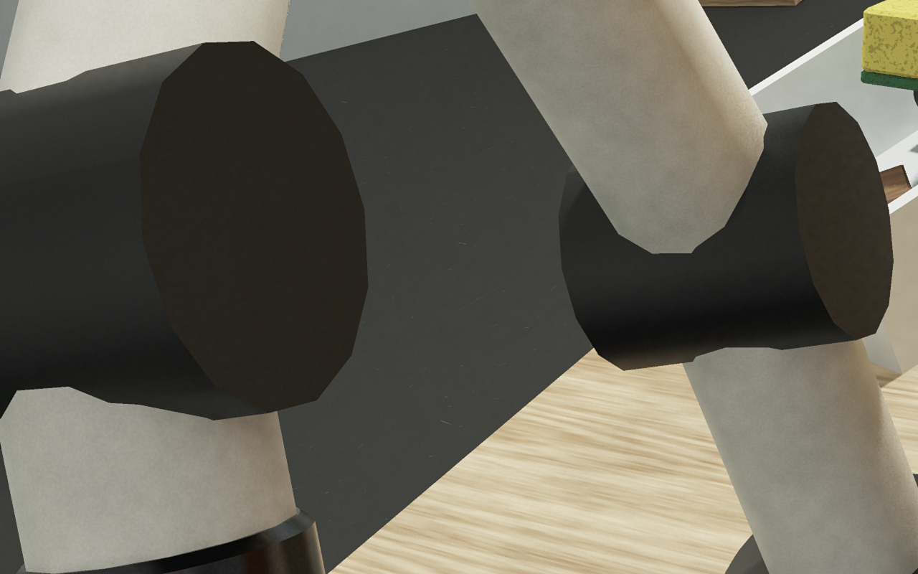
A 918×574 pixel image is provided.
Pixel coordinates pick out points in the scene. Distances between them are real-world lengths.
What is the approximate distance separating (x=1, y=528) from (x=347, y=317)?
2645 millimetres

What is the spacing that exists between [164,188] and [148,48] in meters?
0.054

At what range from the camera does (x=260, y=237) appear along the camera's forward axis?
0.539 meters

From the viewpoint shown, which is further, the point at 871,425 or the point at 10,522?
the point at 10,522

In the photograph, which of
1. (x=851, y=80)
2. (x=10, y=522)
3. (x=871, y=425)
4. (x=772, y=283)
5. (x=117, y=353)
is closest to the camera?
(x=117, y=353)

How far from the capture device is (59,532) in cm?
54.0

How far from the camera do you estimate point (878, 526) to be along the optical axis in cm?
88.3

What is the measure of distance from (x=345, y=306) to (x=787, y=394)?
32.8cm

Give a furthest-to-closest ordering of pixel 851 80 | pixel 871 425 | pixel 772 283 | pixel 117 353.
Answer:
pixel 851 80, pixel 871 425, pixel 772 283, pixel 117 353

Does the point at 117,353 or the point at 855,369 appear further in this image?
the point at 855,369

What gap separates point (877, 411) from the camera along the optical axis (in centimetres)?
87.9

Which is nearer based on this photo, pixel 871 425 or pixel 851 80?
pixel 871 425

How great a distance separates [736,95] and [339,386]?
7.573 ft

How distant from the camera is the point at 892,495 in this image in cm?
88.6

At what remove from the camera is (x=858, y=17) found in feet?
11.458

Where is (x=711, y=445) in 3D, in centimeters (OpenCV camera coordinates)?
(11.9, 7.5, 110.8)

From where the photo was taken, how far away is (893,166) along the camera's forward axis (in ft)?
4.212

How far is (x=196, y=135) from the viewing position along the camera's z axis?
1.717ft

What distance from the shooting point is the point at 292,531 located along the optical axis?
0.552 meters

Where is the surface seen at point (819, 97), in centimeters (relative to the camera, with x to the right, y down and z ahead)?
(19.6, -10.3, 127.6)

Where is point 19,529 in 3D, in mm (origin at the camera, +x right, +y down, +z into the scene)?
(-103, 57, 553)

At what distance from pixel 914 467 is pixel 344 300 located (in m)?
0.519

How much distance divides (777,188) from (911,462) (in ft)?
0.856
